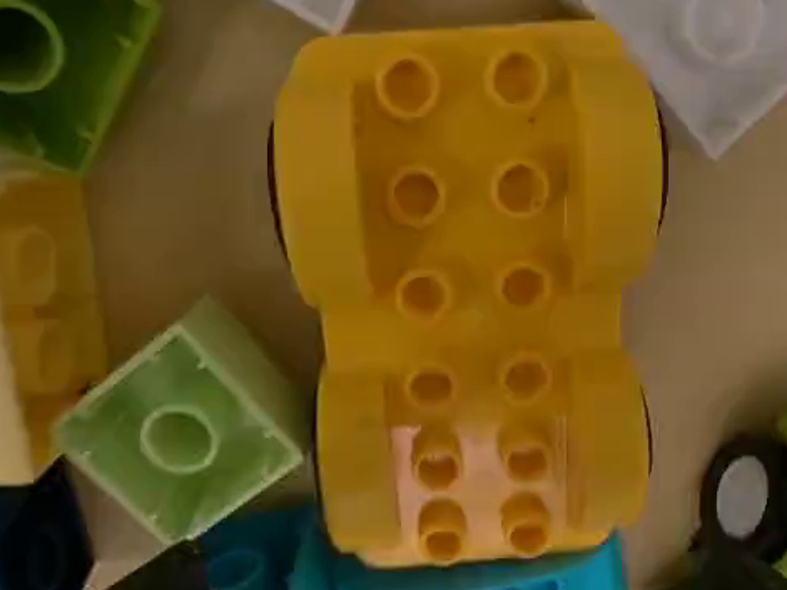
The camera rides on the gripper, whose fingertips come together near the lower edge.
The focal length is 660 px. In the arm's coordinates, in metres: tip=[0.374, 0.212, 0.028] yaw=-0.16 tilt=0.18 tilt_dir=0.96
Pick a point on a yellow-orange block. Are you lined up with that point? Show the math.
Yellow-orange block: pixel (2, 326)
Spot straight below the gripper: (440, 487)
Gap right in the image ≈ -0.067 m
Gap up in the image ≈ 0.034 m
Image right, in the arm's axes = (cos(yaw), sin(yaw)) = (cos(-0.16), sin(-0.16)) = (0.987, -0.159)
Image up, in the arm's axes = (-sin(yaw), cos(yaw)) = (0.159, 0.987)
Move = gap right · image right + gap up · image up = -0.067 · (0.987, -0.159) + 0.034 · (0.159, 0.987) = (-0.061, 0.044) m
Target = tip + move = (0.374, 0.212) + (-0.061, 0.044) = (0.313, 0.256) m
Distance to move = √((-0.061)² + 0.044²) = 0.075 m
Lined up (within 0.02 m)? 0.075 ≥ 0.02, so no
